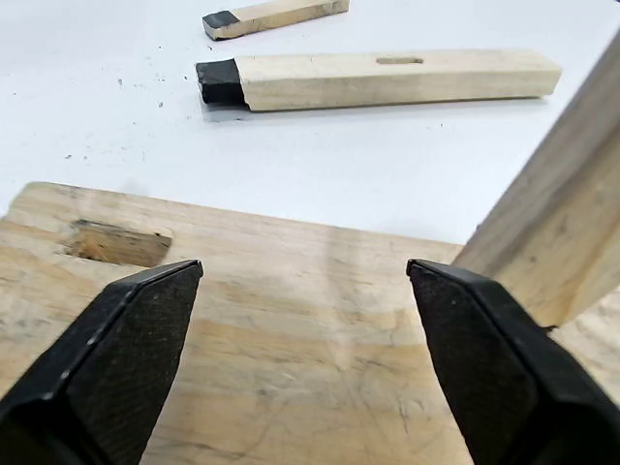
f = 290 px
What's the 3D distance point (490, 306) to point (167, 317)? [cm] 7.8 cm
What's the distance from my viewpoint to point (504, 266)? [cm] 9.4 cm
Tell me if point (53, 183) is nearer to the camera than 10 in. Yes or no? yes
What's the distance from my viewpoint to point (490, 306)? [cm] 6.2 cm
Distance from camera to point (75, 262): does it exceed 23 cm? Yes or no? no
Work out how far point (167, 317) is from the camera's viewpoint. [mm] 79 mm
